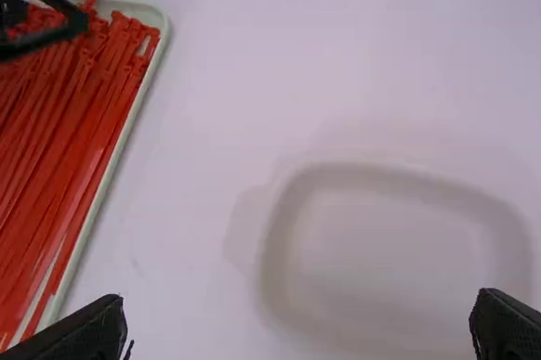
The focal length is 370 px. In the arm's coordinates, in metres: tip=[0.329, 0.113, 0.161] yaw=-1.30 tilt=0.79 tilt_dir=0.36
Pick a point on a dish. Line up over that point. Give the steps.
Dish: pixel (390, 250)
Spot straight below the gripper: (324, 307)
Error right in the picture ≈ 0.053 m
Error up in the picture ≈ 0.042 m
Picture right, in the arm's axes = (cos(yaw), sin(yaw)) = (cos(-1.30), sin(-1.30)) = (0.267, -0.964)
Picture up, in the arm's axes = (-sin(yaw), cos(yaw)) = (0.964, 0.267)
Move = error right · picture right + error up · picture up = 0.053 · (0.267, -0.964) + 0.042 · (0.964, 0.267) = (0.055, -0.040) m
Target = tip + move = (0.329, 0.113) + (0.055, -0.040) = (0.384, 0.073) m
Length of the move = √(0.055² + (-0.040)²) = 0.068 m
Already lined up (within 0.02 m)? 0.068 ≥ 0.02, so no
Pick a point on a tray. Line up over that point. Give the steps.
Tray: pixel (139, 73)
Spot straight below the gripper: (324, 307)
Error right in the picture ≈ -0.172 m
Error up in the picture ≈ 0.212 m
Picture right, in the arm's axes = (cos(yaw), sin(yaw)) = (cos(-1.30), sin(-1.30)) = (0.267, -0.964)
Picture up, in the arm's axes = (-sin(yaw), cos(yaw)) = (0.964, 0.267)
Move = error right · picture right + error up · picture up = -0.172 · (0.267, -0.964) + 0.212 · (0.964, 0.267) = (0.158, 0.222) m
Target = tip + move = (0.329, 0.113) + (0.158, 0.222) = (0.487, 0.335) m
Length of the move = √(0.158² + 0.222²) = 0.272 m
Already lined up (within 0.02 m)? 0.272 ≥ 0.02, so no
